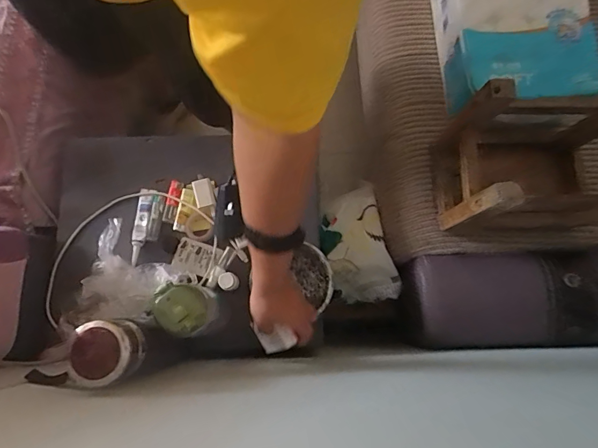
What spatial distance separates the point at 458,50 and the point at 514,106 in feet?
0.495

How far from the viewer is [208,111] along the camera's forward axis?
0.746 m

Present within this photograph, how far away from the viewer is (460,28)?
2.550 ft

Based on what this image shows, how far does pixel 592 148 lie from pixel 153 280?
0.959 metres

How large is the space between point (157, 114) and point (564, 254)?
1130 millimetres

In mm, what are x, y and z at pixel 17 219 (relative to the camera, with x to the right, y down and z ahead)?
(-504, -8, 726)

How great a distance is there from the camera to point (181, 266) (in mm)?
713

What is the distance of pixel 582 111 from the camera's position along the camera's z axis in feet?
2.304

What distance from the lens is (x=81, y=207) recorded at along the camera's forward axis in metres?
0.758

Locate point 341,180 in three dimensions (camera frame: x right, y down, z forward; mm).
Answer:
(112, -114, 1054)

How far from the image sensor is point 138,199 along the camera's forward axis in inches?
29.95

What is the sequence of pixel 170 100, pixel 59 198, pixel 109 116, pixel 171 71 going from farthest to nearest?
1. pixel 170 100
2. pixel 109 116
3. pixel 59 198
4. pixel 171 71

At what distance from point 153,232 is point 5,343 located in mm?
274

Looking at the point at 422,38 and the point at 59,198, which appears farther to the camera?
the point at 422,38

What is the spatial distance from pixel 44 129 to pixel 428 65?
2.723ft

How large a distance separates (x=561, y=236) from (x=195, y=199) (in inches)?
27.98

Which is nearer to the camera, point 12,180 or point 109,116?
point 12,180

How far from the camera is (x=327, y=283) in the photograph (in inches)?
28.83

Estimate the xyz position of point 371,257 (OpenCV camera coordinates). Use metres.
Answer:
(0.151, 0.070, 0.845)

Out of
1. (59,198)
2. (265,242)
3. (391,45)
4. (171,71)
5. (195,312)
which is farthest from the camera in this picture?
(391,45)

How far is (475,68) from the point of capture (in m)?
0.730

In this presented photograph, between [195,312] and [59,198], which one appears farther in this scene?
[59,198]

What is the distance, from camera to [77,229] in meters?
0.749
